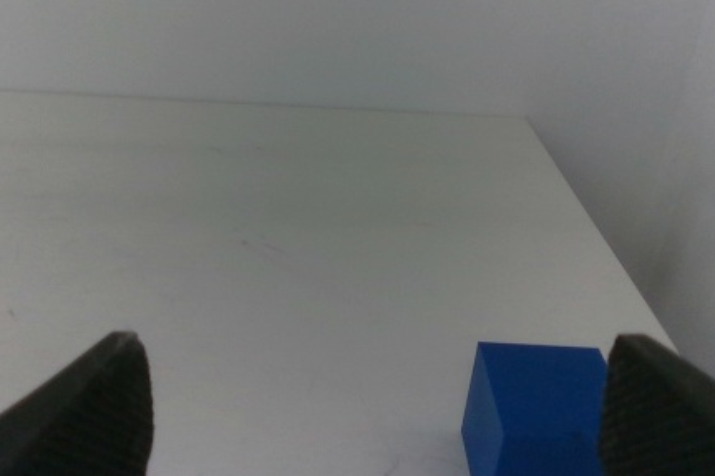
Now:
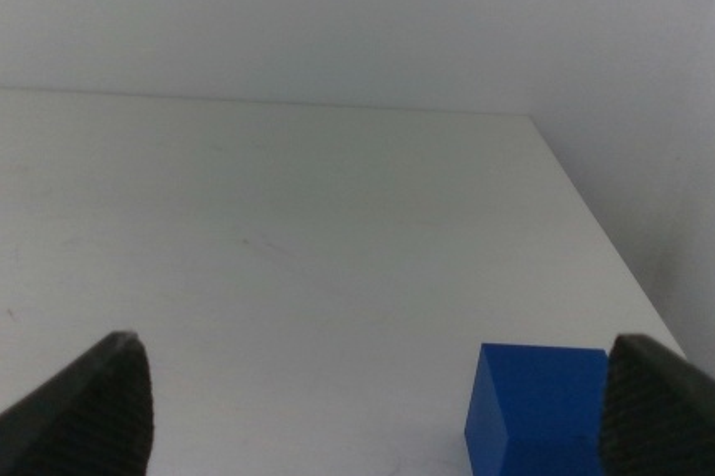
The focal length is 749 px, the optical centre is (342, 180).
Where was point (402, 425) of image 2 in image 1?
[400, 424]
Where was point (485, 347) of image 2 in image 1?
[481, 346]
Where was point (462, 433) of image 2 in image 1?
[458, 431]
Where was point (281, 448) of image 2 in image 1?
[280, 447]
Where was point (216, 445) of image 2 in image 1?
[216, 443]
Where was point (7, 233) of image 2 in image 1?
[7, 234]
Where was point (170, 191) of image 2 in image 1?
[169, 192]
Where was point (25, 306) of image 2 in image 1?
[26, 306]
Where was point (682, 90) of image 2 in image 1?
[678, 92]
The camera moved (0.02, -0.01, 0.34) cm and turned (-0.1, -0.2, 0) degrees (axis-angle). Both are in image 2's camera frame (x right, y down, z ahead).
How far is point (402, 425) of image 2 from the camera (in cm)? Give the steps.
In image 1: (400, 424)
Lens distortion: small
Corrected for the turn = (400, 424) rotated by (0.1, 0.2, 0) degrees = (403, 423)
Shift in y = 423 - 425 = -2 px, too small to triangulate
Depth ≈ 32.9 cm
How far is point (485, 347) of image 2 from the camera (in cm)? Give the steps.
In image 1: (481, 346)
Lens distortion: small
Corrected for the turn = (481, 346) rotated by (0.1, 0.2, 0) degrees = (484, 345)
Shift in y = 345 - 347 = -2 px, too small to triangulate
Depth ≈ 29.8 cm
